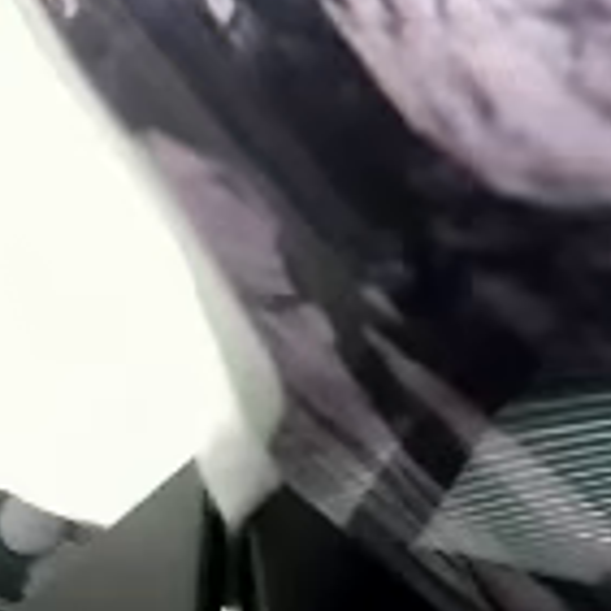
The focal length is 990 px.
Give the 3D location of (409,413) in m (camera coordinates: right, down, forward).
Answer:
(0.016, 0.017, 0.158)

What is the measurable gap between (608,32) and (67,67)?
77 millimetres

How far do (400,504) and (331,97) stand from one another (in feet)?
0.276

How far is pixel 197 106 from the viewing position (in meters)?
0.135

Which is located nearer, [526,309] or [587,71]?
[587,71]

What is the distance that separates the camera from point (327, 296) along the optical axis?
14.9cm

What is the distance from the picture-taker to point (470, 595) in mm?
188

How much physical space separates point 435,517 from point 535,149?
0.272 ft

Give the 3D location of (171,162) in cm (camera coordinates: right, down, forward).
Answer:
(-2.0, -2.1, 14.6)

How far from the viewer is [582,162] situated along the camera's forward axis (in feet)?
0.362

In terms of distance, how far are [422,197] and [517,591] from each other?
0.086m

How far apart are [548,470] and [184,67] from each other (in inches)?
3.08

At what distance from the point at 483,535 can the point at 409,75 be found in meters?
0.088

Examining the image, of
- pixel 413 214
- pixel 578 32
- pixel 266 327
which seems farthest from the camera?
pixel 266 327

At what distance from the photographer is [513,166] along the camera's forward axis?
11.5cm

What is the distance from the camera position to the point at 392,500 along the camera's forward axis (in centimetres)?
17.9

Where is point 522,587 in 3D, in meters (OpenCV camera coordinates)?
(0.038, 0.049, 0.176)

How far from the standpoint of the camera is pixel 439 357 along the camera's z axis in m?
0.145

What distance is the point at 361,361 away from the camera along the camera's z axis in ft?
0.509

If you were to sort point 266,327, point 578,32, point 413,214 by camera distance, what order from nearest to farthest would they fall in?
point 578,32 → point 413,214 → point 266,327

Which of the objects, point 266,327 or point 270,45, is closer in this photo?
point 270,45

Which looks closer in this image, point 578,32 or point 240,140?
point 578,32

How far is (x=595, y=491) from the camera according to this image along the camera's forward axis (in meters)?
0.148
